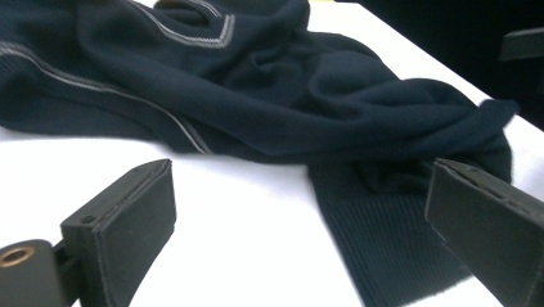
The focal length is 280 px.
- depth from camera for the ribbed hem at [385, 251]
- 7.5 inches
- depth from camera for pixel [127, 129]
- 8.0 inches
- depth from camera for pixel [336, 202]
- 8.1 inches
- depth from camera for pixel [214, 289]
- 6.0 inches
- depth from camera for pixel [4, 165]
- 6.5 inches
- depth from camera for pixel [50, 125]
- 7.4 inches
